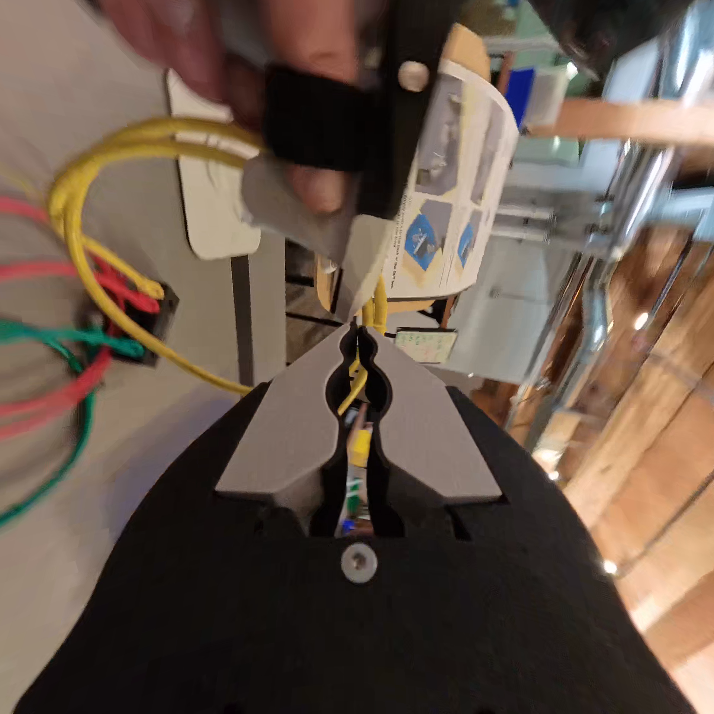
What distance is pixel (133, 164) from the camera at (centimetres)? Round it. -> approx. 28 cm
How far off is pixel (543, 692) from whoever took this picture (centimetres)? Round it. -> approx. 4 cm
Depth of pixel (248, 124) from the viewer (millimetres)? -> approx. 115 mm
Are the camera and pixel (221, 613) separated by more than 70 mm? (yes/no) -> no
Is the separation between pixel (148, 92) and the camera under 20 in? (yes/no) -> yes
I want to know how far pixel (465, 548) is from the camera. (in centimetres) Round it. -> approx. 5 cm
